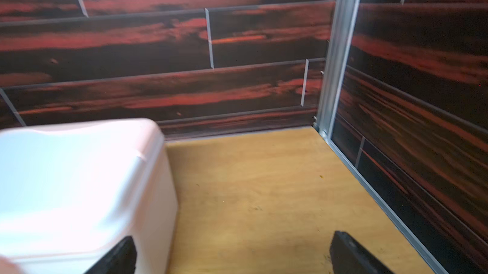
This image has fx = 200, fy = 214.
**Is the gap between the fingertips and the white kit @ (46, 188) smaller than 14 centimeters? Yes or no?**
No

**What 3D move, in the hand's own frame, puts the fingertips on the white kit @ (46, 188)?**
Left: 16.1 centimeters / down: 3.3 centimeters / forward: 7.1 centimeters

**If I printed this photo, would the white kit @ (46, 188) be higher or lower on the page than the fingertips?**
Higher

